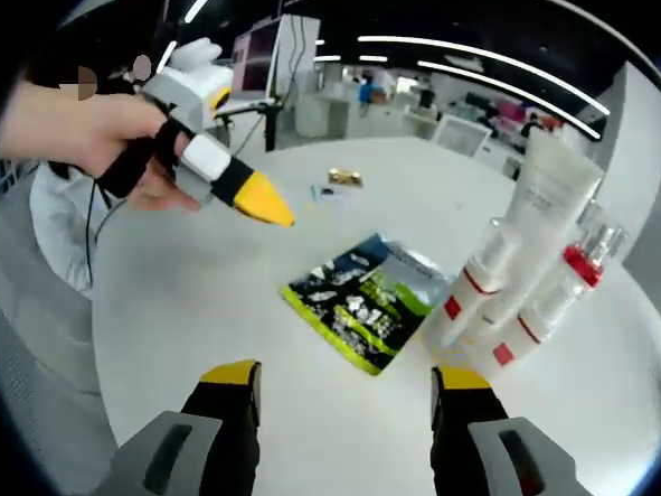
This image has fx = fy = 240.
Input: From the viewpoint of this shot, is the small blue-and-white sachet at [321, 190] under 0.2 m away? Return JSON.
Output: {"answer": false}
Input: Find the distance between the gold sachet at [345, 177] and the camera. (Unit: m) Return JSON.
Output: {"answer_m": 0.445}
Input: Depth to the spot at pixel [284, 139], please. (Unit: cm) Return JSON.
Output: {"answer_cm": 327.7}
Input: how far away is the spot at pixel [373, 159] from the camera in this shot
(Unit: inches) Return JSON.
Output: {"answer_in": 22.3}
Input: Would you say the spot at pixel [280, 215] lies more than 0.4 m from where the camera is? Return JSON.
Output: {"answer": false}
